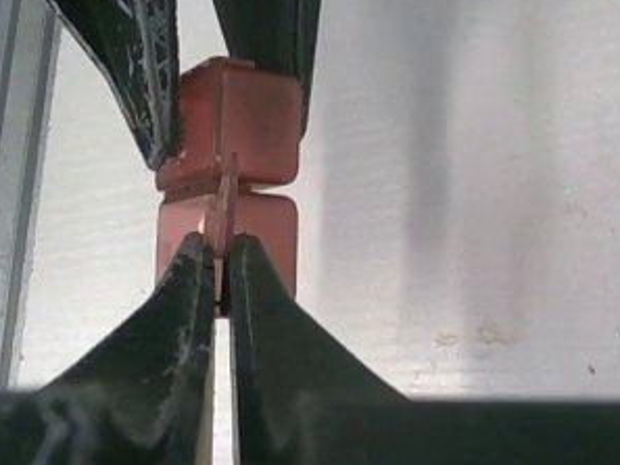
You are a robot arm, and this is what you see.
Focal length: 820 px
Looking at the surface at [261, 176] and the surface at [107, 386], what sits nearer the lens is the surface at [107, 386].
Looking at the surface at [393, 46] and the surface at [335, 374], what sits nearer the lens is the surface at [335, 374].
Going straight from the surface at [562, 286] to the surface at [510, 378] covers 3 cm.
